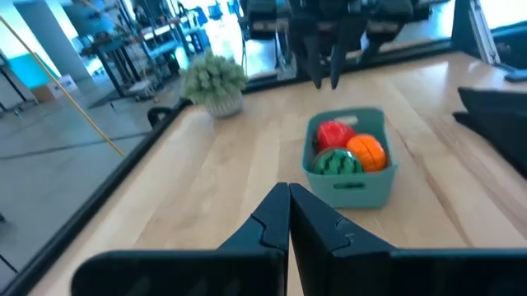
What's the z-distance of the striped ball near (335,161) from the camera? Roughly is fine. 299 mm.
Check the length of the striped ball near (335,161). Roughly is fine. 51 mm.
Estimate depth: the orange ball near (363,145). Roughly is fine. 328 mm.
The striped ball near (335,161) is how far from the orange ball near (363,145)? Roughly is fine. 54 mm.
